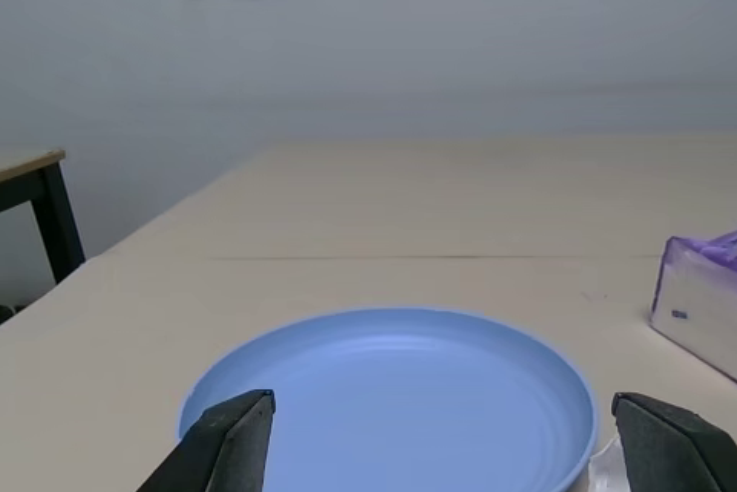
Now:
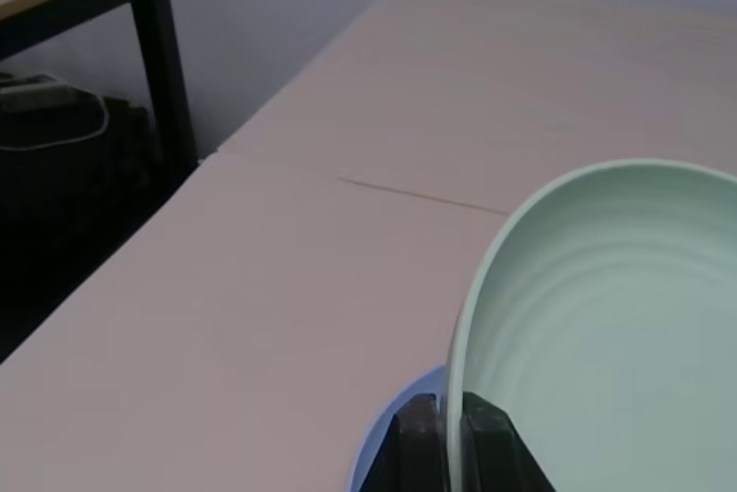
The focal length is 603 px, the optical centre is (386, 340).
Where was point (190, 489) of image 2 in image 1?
[50, 456]
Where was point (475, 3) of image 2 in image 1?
[326, 154]
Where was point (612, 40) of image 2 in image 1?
[437, 159]
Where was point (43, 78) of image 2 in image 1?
out of view
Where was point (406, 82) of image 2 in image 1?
[266, 201]
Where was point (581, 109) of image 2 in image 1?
[411, 197]
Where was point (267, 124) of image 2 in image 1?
[142, 238]
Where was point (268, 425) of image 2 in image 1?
[128, 406]
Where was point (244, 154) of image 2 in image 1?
[120, 256]
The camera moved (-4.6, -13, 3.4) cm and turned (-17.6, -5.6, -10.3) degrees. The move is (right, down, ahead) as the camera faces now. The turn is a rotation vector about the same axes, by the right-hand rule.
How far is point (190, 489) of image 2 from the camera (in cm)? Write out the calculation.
In image 1: (50, 456)
Lens distortion: small
Corrected for the turn = (50, 456) rotated by (17.6, 5.6, 10.3) degrees = (124, 215)
Parallax in y = 215 - 489 = -274 px
Pixels from centre = 215 - 340 = -125 px
Depth = (focal length * move down - pixels from centre * move ahead) / parallax = (603 * (-13) - (-125) * 3.4) / (-274) = (-7839 - (-425)) / (-274) = -7414 / (-274) = 27.1 cm
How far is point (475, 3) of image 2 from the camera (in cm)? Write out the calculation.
In image 1: (326, 154)
Lens distortion: small
Corrected for the turn = (326, 154) rotated by (17.6, 5.6, 10.3) degrees = (439, -80)
Parallax in y = -80 - 3 = -83 px
Pixels from centre = -80 - 340 = -420 px
Depth = (focal length * move down - pixels from centre * move ahead) / parallax = (603 * (-13) - (-420) * 3.4) / (-83) = (-7839 - (-1428)) / (-83) = -6411 / (-83) = 77.2 cm
